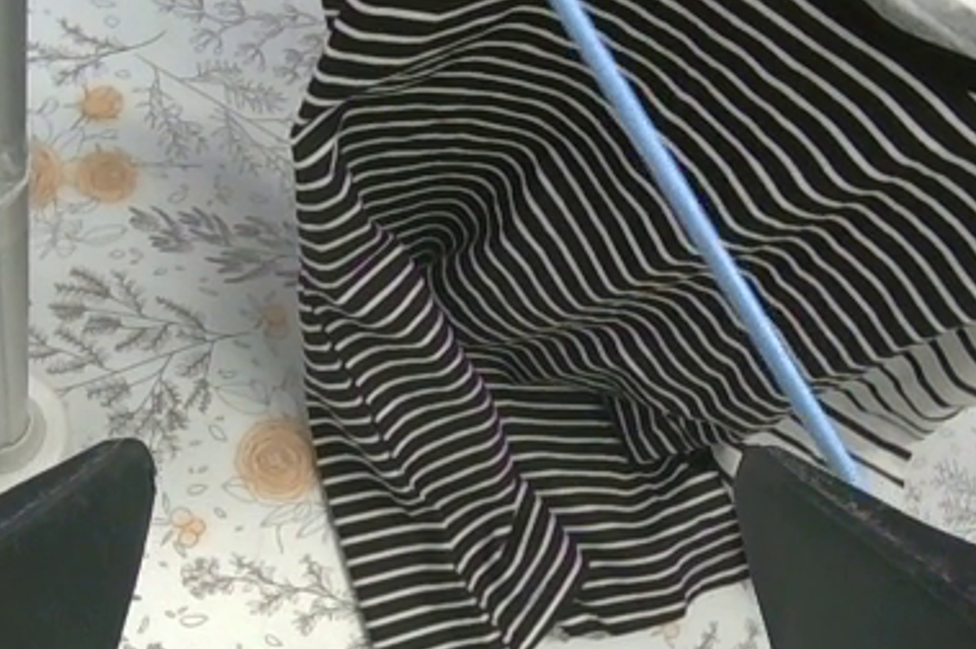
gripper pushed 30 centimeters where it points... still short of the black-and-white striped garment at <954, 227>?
no

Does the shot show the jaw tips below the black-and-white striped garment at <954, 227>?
yes

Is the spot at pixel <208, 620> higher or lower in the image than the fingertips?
lower

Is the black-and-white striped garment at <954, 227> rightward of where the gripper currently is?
yes

